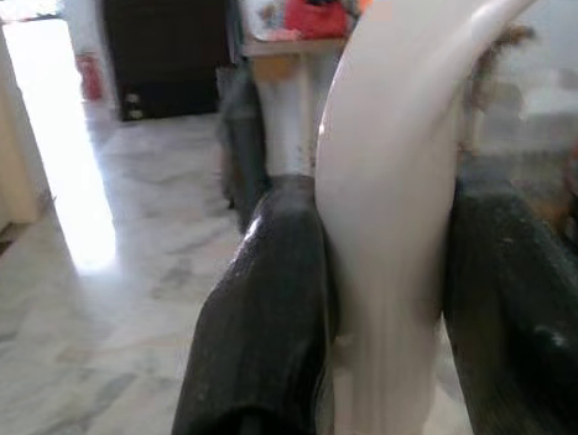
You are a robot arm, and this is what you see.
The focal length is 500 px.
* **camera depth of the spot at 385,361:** 3.5 in
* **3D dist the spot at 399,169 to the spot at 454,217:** 0.5 in
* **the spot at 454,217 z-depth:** 2.8 in
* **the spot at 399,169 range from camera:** 2.6 in
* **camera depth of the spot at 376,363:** 3.5 in
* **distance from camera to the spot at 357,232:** 2.8 in
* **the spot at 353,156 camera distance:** 2.7 in
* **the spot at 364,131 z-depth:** 2.6 in
